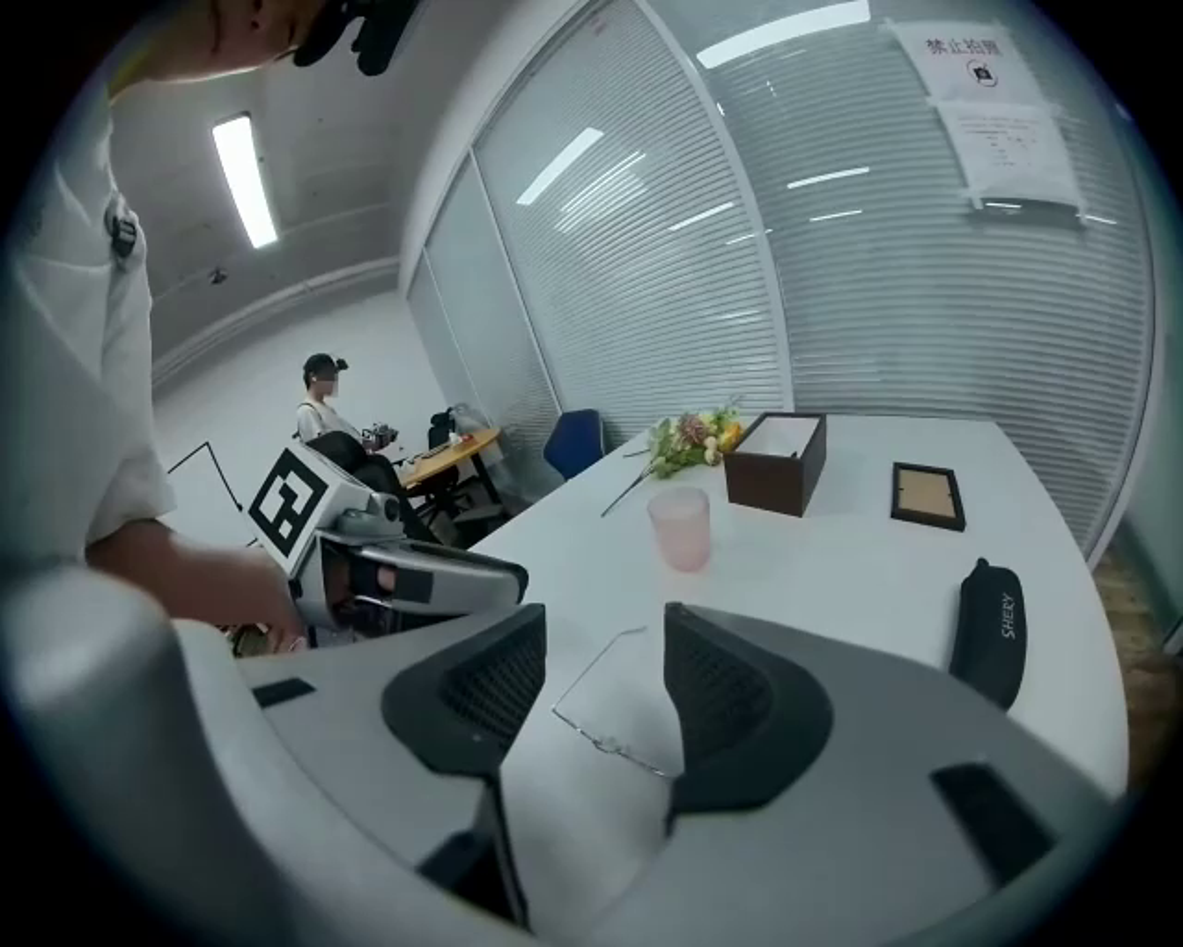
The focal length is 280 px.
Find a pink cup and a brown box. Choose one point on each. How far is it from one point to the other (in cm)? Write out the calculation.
Pink cup: at (688, 548), depth ≈ 33.1 cm
Brown box: at (766, 481), depth ≈ 38.5 cm
Gap in the image plane ≈ 16.2 cm
Depth gap = 38.5 - 33.1 = 5.4 cm
Distance = sqrt(gap in the image plane^2 + depth gap^2) = sqrt(16.2^2 + 5.4^2) = 17.1 cm
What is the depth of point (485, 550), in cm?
56.2
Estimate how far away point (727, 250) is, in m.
0.600
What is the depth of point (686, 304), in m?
0.764
